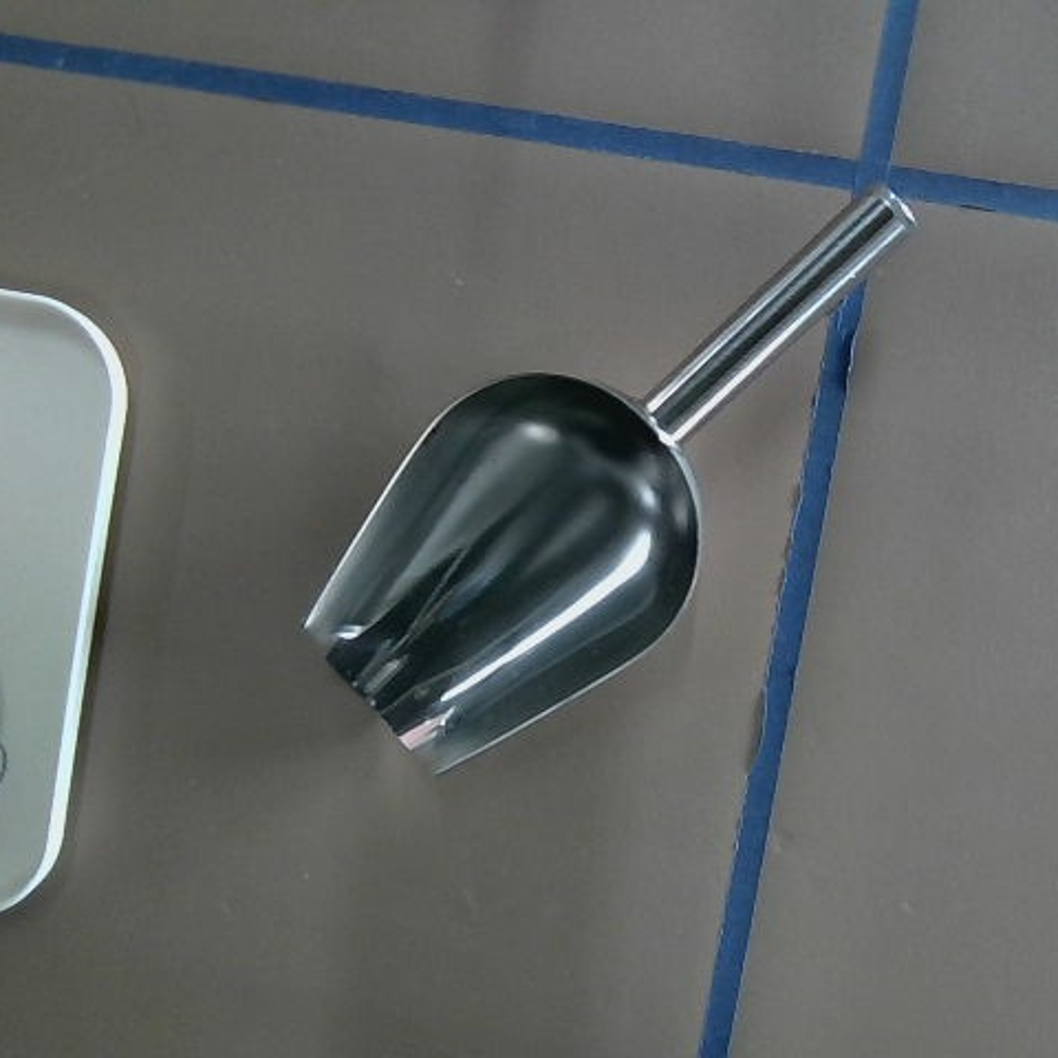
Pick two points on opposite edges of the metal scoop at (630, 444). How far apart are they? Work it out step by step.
Physical size ≈ 23.8 cm
Edges: (371, 704), (886, 190)
Apparent size = √((886 − 371)² + (704 − 190)²) = 728 px
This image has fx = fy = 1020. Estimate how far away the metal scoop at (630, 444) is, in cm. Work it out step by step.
Distance from the camera = focal length × physical size ÷ apparent size = 1020 × 23.8 ÷ 728 = 33.3 cm
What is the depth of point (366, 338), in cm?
35.6
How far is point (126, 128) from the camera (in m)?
0.358
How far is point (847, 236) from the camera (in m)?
0.289
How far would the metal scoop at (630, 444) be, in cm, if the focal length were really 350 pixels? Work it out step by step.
Distance from the camera = focal length × physical size ÷ apparent size = 350 × 23.8 ÷ 728 = 11.4 cm
